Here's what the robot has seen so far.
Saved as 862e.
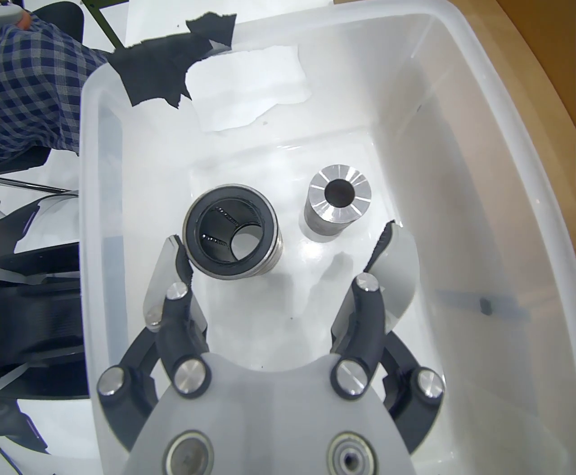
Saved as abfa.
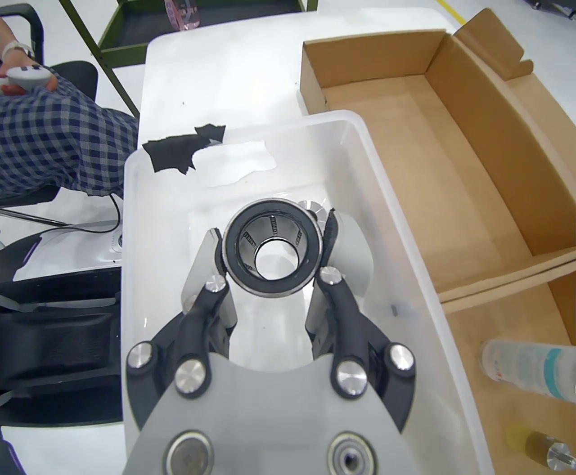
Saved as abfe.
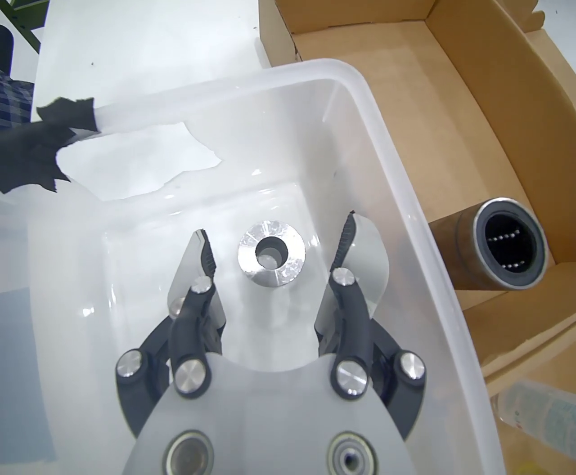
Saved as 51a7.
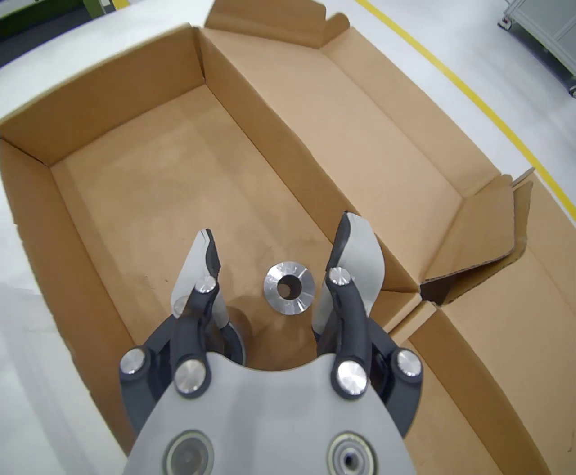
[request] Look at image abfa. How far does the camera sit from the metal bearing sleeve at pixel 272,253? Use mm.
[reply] 237
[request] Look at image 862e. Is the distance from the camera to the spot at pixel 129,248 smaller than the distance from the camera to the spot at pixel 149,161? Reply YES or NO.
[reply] YES
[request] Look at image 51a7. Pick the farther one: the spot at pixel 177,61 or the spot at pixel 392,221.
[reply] spot at pixel 177,61
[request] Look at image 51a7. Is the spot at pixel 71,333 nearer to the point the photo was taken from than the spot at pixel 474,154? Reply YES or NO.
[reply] YES
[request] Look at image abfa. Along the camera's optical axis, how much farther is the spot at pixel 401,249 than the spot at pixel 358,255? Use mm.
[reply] 44
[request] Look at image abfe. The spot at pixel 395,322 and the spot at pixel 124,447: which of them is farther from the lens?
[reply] spot at pixel 124,447
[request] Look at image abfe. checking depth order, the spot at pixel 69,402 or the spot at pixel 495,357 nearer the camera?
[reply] spot at pixel 495,357
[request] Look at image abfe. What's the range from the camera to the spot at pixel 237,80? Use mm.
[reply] 90
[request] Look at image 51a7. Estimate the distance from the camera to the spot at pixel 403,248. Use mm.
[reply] 155
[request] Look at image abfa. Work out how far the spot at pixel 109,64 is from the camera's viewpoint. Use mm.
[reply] 606
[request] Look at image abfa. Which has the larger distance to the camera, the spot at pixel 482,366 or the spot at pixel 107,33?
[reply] spot at pixel 107,33
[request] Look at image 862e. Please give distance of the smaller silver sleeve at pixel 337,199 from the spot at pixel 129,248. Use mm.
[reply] 122
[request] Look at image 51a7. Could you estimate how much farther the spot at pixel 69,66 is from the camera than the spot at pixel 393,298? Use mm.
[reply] 104
